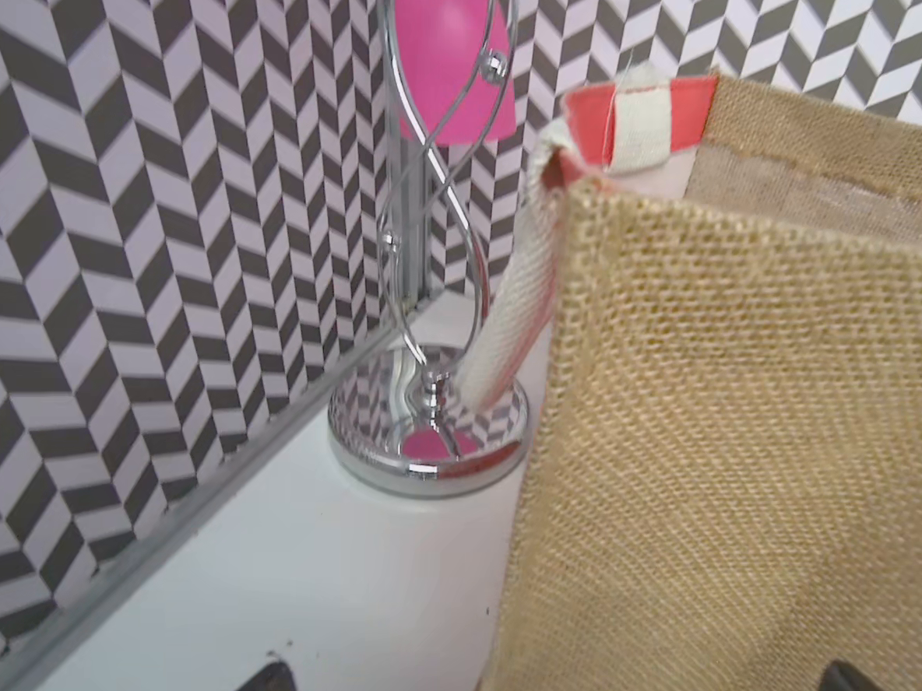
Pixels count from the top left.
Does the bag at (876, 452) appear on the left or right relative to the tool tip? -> right
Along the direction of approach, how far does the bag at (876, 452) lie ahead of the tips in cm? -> 4
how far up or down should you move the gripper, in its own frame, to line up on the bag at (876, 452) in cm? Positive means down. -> -2
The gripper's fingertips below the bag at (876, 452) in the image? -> yes
